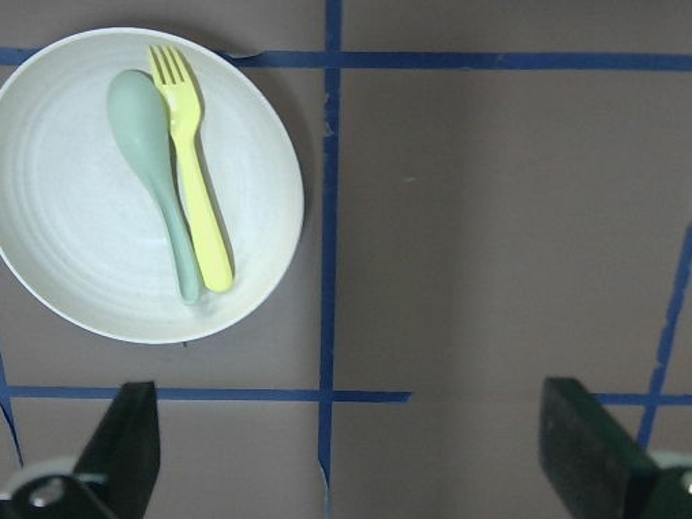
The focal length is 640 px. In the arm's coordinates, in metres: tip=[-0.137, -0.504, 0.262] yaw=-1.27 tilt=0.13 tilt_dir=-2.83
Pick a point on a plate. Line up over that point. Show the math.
Plate: at (77, 227)
Where the gripper would land: (327, 160)
Error right in the picture ≈ -0.166 m
Error up in the picture ≈ -0.042 m
Picture right, in the arm's axes = (cos(yaw), sin(yaw)) = (cos(-1.27), sin(-1.27)) = (0.296, -0.955)
Picture up, in the arm's axes = (-sin(yaw), cos(yaw)) = (0.955, 0.296)
Move = error right × picture right + error up × picture up = -0.166 × (0.296, -0.955) + (-0.042) × (0.955, 0.296) = (-0.089, 0.146) m
Goal = tip + move = (-0.137, -0.504) + (-0.089, 0.146) = (-0.226, -0.358) m
Distance to move = √((-0.089)² + 0.146²) = 0.171 m
Lined up already (within 0.02 m)? 0.171 ≥ 0.02, so no
